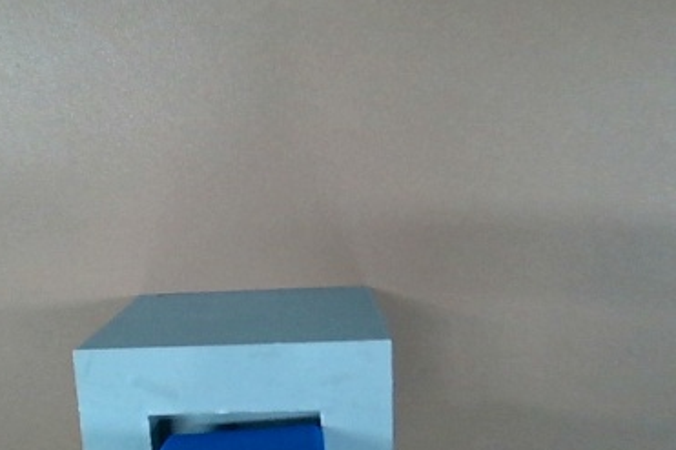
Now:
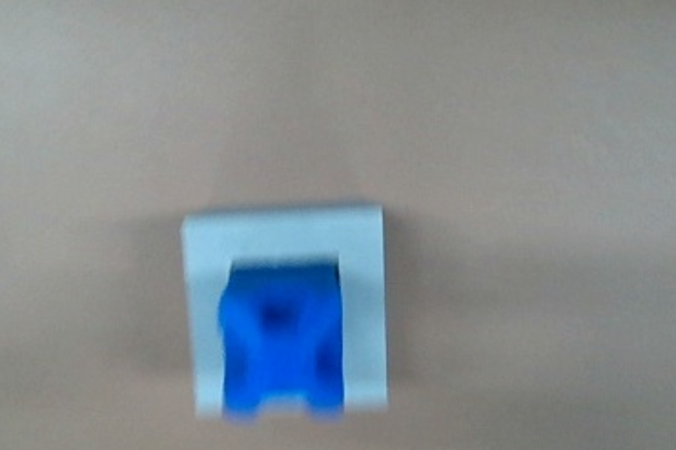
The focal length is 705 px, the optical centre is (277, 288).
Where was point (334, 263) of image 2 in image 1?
[314, 416]
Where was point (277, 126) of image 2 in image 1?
[240, 178]
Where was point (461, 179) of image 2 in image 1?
[507, 258]
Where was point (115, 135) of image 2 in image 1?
[6, 187]
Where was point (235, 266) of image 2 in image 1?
[157, 424]
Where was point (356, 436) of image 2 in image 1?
out of view
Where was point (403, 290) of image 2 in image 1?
[418, 412]
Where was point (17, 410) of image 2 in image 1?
out of view
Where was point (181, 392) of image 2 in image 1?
out of view
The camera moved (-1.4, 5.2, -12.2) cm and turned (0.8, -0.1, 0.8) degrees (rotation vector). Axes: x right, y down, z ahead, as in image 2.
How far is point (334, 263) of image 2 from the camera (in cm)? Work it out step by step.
In image 1: (314, 416)
Lens distortion: small
Corrected for the turn = (314, 416) rotated by (-0.8, 0.1, -0.8) degrees = (317, 426)
Disparity in y = 426 - 263 = 163 px
Pixels from centre = 426 - 288 = 138 px
Depth = (focal length * move down - pixels from centre * move ahead) / disparity = (705 * 5.2 - 138 * (-12.2)) / 163 = (3666 - (-1683.6)) / 163 = 5349.6 / 163 = 32.8 cm
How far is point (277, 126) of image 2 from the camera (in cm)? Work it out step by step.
In image 1: (240, 178)
Lens distortion: small
Corrected for the turn = (240, 178) rotated by (-0.8, 0.1, -0.8) degrees = (240, 189)
Disparity in y = 189 - 126 = 63 px
Pixels from centre = 189 - 288 = -99 px
Depth = (focal length * move down - pixels from centre * move ahead) / disparity = (705 * 5.2 - (-99) * (-12.2)) / 63 = (3666 - 1207.8) / 63 = 2458.2 / 63 = 39.0 cm
